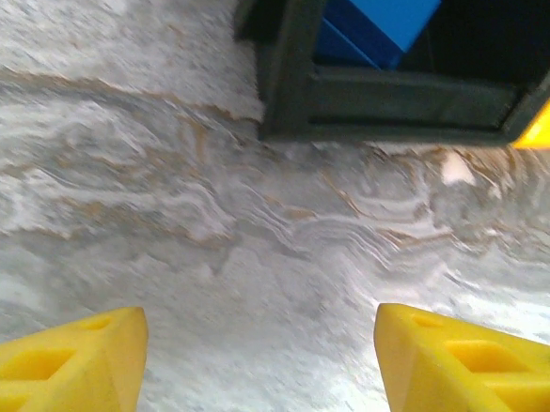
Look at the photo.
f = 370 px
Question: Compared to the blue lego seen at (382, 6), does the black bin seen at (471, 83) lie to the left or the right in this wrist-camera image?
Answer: right

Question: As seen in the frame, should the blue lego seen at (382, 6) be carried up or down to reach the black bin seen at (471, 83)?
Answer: down

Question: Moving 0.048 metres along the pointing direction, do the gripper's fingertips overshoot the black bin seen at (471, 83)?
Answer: no

